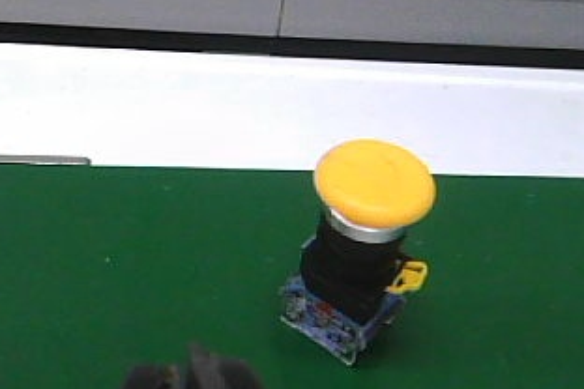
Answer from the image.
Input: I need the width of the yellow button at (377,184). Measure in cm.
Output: About 3.7 centimeters across.
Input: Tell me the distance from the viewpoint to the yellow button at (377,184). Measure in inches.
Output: The yellow button at (377,184) sits about 11.2 inches away.
